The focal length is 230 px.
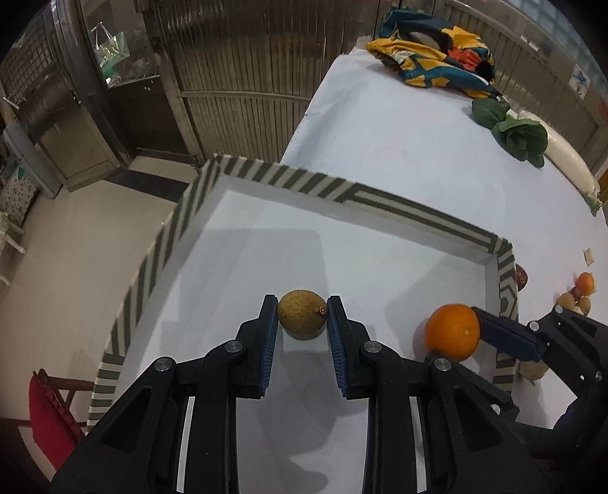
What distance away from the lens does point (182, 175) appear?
123.6 centimetres

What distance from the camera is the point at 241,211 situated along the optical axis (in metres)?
0.17

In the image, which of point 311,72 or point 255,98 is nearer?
point 311,72

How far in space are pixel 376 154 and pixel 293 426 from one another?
22.3cm

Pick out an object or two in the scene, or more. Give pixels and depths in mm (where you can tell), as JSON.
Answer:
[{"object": "colourful cloth bag", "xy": [433, 53]}, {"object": "white radish", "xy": [566, 160]}, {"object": "small brown round fruit", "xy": [302, 314], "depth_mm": 106}]

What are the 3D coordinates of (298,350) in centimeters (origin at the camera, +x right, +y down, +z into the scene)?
(-0.1, 5.7, 12.3)

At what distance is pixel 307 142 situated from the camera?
222mm

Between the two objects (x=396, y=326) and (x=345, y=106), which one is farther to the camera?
(x=345, y=106)

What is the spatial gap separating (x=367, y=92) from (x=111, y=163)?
5.969ft

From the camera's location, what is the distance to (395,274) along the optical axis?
5.66 inches

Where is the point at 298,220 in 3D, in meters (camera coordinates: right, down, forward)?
(-0.002, -0.019, 0.162)

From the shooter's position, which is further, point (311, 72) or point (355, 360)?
point (311, 72)

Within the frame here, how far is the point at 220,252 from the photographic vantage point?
0.492 ft

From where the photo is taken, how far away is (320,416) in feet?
0.34

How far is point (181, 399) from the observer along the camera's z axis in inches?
2.38

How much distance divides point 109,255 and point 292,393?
1.39 m

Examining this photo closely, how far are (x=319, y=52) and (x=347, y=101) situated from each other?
0.40 metres

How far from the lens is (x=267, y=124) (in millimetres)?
767
